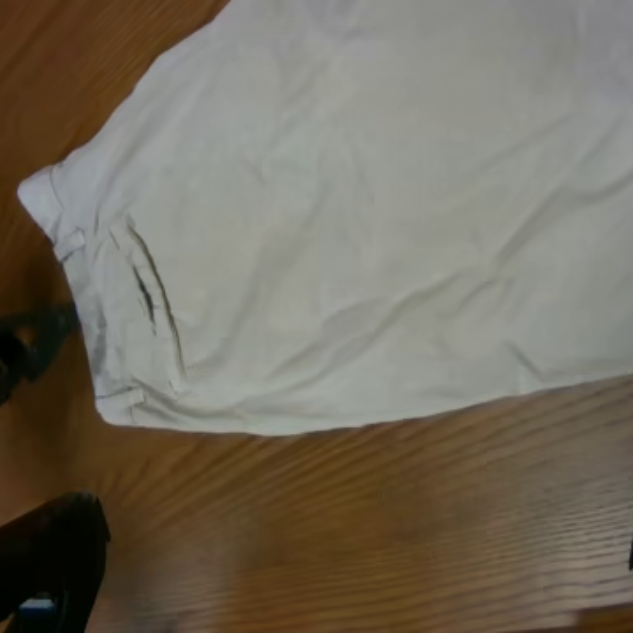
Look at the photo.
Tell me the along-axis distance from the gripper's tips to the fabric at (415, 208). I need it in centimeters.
~27.7 cm
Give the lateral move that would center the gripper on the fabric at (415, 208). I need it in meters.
0.027 m right
